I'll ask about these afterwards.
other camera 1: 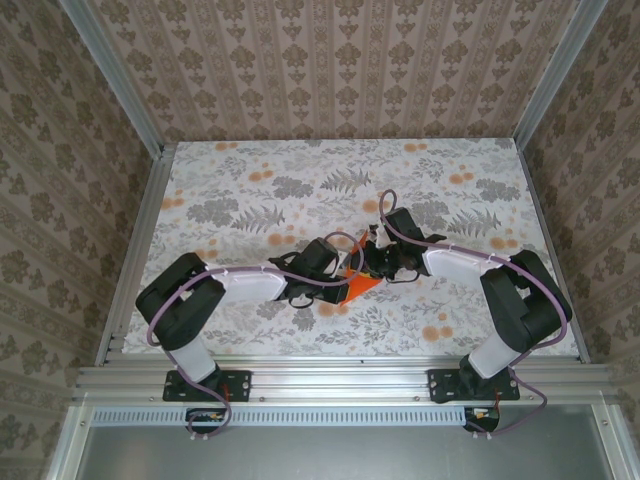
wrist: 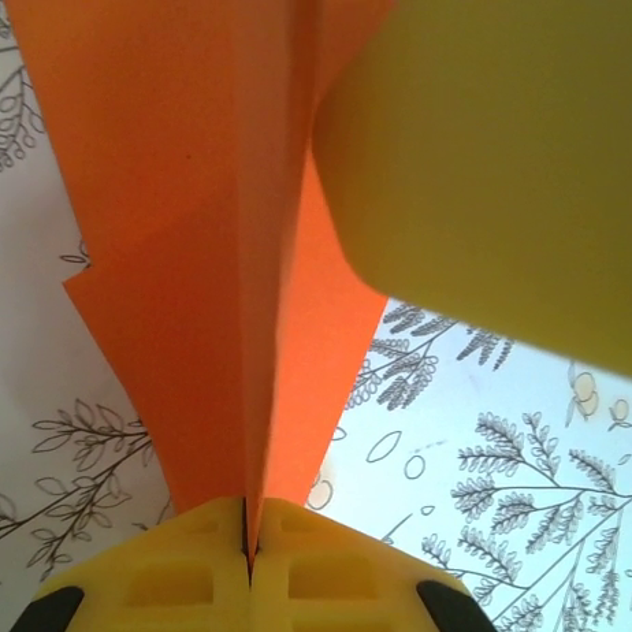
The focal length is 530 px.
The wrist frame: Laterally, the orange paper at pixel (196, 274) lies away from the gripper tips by 0.4 inches left.
